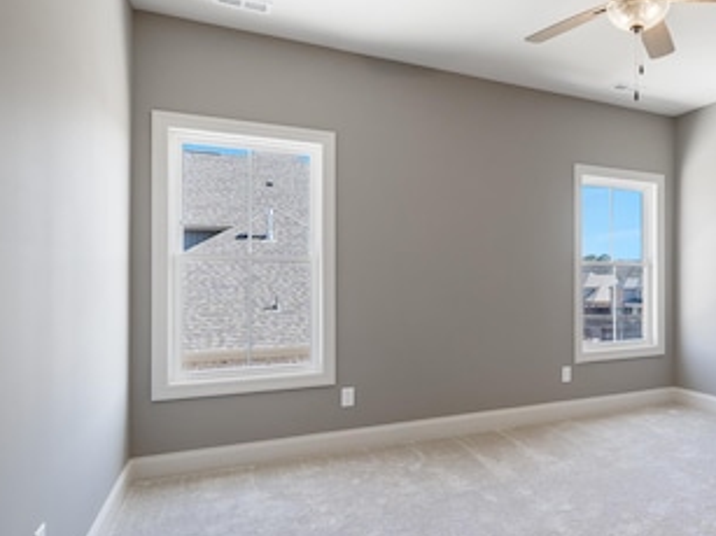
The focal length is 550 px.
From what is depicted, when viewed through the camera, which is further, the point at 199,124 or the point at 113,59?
the point at 199,124

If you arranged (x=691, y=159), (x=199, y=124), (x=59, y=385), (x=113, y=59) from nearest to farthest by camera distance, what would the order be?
(x=59, y=385)
(x=113, y=59)
(x=199, y=124)
(x=691, y=159)

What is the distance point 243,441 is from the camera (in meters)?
3.75

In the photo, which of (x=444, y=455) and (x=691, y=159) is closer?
(x=444, y=455)

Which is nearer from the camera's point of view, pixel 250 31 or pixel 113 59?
pixel 113 59

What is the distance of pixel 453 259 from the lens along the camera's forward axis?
4.12 metres

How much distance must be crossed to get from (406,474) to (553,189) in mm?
2518

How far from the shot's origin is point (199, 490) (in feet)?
11.0

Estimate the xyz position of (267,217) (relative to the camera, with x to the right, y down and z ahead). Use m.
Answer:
(-0.52, -0.33, 3.93)

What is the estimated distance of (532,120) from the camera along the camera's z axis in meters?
4.31

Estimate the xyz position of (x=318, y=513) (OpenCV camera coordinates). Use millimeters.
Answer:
(-144, 1235, 2913)

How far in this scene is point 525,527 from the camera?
2.53 meters

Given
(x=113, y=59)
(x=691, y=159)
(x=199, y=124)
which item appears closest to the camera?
(x=113, y=59)

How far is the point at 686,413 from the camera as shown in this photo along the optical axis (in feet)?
13.7

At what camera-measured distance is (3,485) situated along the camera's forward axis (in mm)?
1796

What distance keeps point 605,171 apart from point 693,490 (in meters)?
2.76

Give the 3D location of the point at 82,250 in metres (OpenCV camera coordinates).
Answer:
(-1.04, -0.07, 2.60)

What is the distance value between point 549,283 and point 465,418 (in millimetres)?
1287

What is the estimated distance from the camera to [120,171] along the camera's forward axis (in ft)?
10.9

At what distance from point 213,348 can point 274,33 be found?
2.06m

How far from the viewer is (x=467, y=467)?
3.39m

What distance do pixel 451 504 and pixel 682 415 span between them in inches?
99.9

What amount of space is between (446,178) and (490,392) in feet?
5.55
